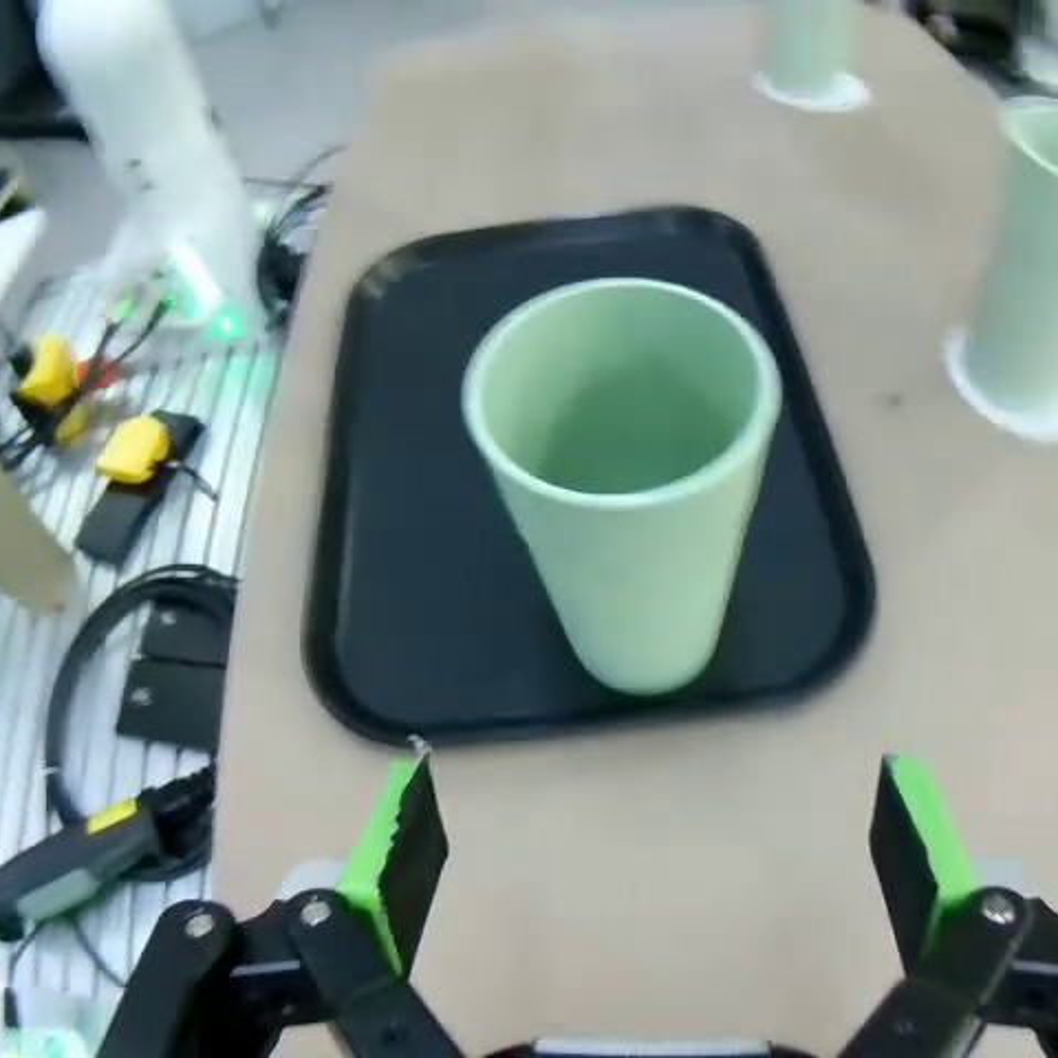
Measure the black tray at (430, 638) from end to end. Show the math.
Actual span ≈ 25.8 cm
Edge pixels: (323, 503), (829, 442)
Apparent span = √((829 - 323)² + (503 - 442)²) = 510 px
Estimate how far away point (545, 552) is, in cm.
23.9
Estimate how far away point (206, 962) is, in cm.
8.3
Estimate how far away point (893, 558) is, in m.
0.368
